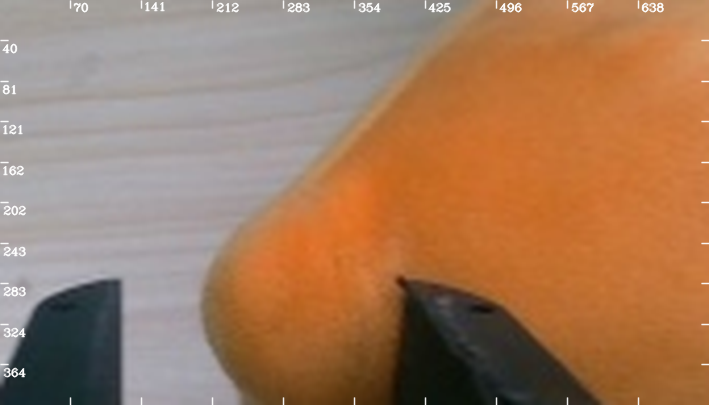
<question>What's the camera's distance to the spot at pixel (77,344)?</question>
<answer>Approx. 8.7 cm.</answer>
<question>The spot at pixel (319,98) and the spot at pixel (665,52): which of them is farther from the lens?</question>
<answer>The spot at pixel (319,98).</answer>
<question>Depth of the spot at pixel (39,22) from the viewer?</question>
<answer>Approx. 28.3 cm.</answer>
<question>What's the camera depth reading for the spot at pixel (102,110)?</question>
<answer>Approx. 25.9 cm.</answer>
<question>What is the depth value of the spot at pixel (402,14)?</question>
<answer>Approx. 30.5 cm.</answer>
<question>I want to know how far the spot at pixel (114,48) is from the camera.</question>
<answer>Approx. 27.8 cm.</answer>
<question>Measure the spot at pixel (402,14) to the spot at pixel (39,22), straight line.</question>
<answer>Approx. 11.6 cm.</answer>
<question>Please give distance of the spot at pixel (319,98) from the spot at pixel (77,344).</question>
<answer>Approx. 19.1 cm.</answer>
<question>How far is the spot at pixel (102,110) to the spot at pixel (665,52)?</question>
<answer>Approx. 17.0 cm.</answer>
